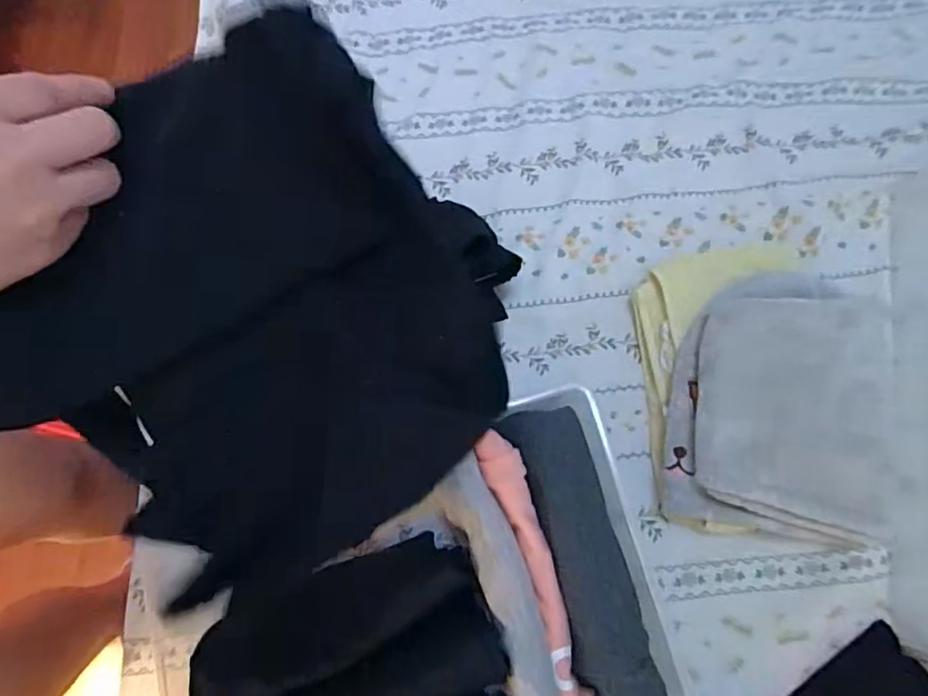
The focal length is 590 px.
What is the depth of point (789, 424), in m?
0.46
